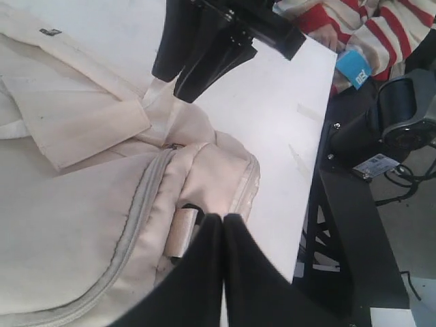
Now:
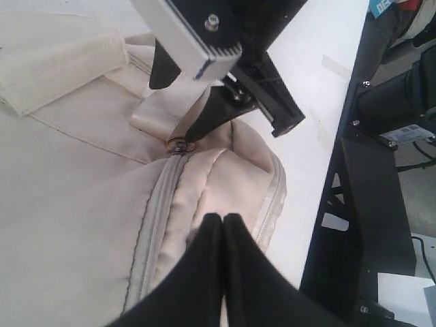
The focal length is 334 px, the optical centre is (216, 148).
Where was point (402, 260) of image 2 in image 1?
[394, 295]
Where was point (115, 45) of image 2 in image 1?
[124, 76]
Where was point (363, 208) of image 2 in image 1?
[347, 239]
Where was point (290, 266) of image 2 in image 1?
hidden
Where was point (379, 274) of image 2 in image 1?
[371, 309]
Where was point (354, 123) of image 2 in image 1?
[329, 157]
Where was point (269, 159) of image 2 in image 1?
[246, 153]
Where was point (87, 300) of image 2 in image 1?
[94, 219]
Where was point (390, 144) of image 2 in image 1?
[364, 177]
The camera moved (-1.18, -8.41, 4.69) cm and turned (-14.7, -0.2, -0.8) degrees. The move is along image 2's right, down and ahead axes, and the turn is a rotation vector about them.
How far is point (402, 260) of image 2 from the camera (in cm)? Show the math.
Same point in image 1: (394, 295)
Lens distortion: small
Corrected for the turn = (394, 295) rotated by (14.7, 0.2, 0.8) degrees = (381, 204)
Parallax in y = 204 - 260 = -56 px
Pixels from centre = 204 - 148 = 56 px
Depth = (focal length · move down - pixels from centre · move ahead) / parallax = (334 · (-8.41) - 56 · 4.69) / (-56) = (-2808.94 - 262.64) / (-56) = -3071.58 / (-56) = 54.8 cm
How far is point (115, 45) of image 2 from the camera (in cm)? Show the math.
Same point in image 1: (124, 76)
Lens distortion: small
Corrected for the turn = (124, 76) rotated by (14.7, 0.2, 0.8) degrees = (118, -23)
Parallax in y = -23 - 45 = -68 px
Pixels from centre = -23 - 148 = -171 px
Depth = (focal length · move down - pixels from centre · move ahead) / parallax = (334 · (-8.41) - (-171) · 4.69) / (-68) = (-2808.94 - (-801.99)) / (-68) = -2006.95 / (-68) = 29.5 cm
